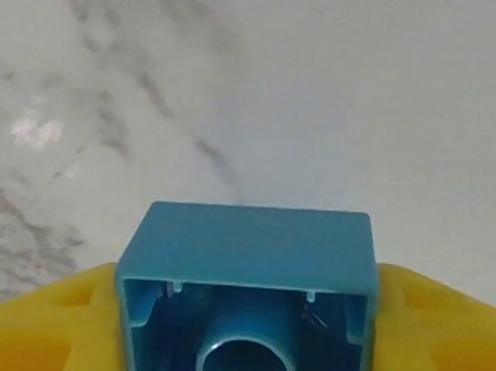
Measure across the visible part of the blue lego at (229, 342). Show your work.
True span: about 2.7 cm
Opposite edges: (124, 336), (370, 352)
Apparent span = sqrt((370 - 124)^2 + (352 - 336)^2) = 247 px
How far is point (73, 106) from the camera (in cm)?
11.5
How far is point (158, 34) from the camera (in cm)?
11.0
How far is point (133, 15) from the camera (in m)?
0.11
